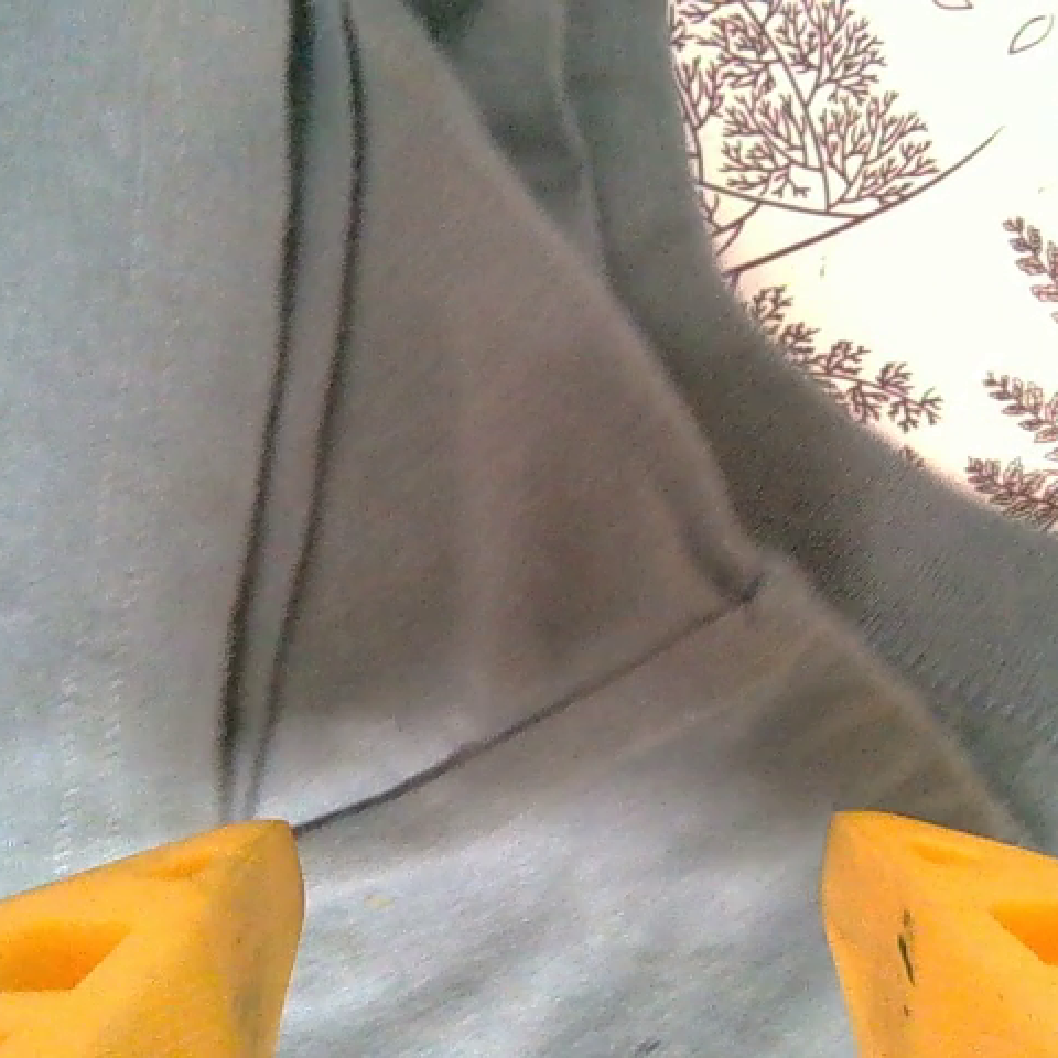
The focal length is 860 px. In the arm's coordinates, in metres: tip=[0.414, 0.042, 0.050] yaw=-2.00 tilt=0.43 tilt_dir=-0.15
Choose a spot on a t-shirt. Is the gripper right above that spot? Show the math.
T-shirt: at (170, 441)
Where the gripper would land: (587, 767)
Error right in the picture ≈ -0.062 m
Error up in the picture ≈ 0.049 m
Picture right, in the arm's axes = (cos(yaw), sin(yaw)) = (cos(-2.00), sin(-2.00)) = (-0.416, -0.909)
Picture up, in the arm's axes = (-sin(yaw), cos(yaw)) = (0.909, -0.416)
Move = error right · picture right + error up · picture up = -0.062 · (-0.416, -0.909) + 0.049 · (0.909, -0.416) = (0.070, 0.036) m
Goal = tip + move = (0.414, 0.042) + (0.070, 0.036) = (0.484, 0.078) m
Length of the move = √(0.070² + 0.036²) = 0.079 m
Lined up (within 0.02 m)? 0.079 ≥ 0.02, so no
